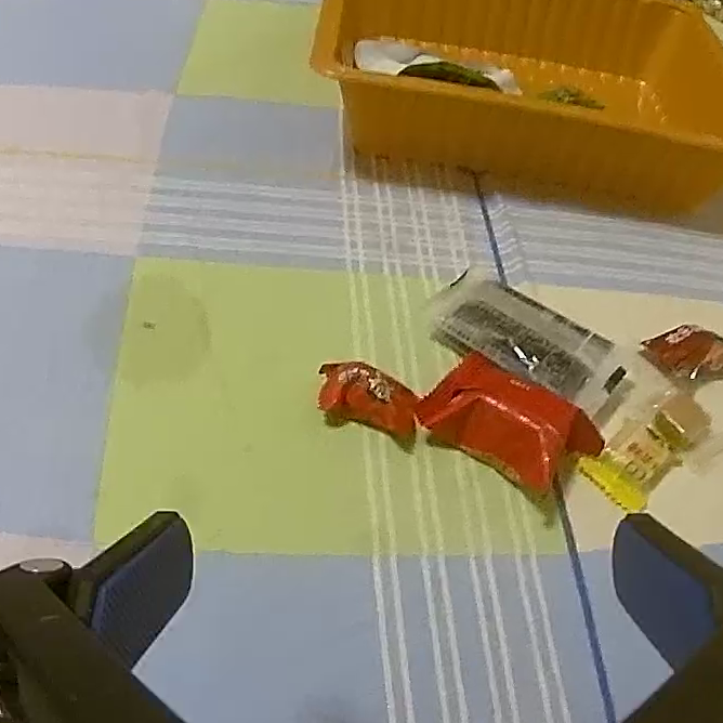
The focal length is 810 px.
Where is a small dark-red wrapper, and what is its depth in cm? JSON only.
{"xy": [692, 354], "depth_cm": 36.4}
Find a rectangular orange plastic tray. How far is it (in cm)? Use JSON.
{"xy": [643, 154], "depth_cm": 42.8}
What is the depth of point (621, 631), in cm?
27.4
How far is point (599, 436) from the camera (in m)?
0.313
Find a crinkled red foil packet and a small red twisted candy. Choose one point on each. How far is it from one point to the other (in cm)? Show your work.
Crinkled red foil packet: pixel (504, 416), depth: about 30.4 cm
Small red twisted candy: pixel (362, 392), depth: about 31.1 cm
Offset in the image plane: about 5.5 cm
Depth offset = 31.1 - 30.4 = 0.7 cm
Straight-line distance = sqrt(offset in the image plane^2 + depth offset^2) = sqrt(5.5^2 + 0.7^2) = 5.5 cm
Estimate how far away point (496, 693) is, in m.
0.251
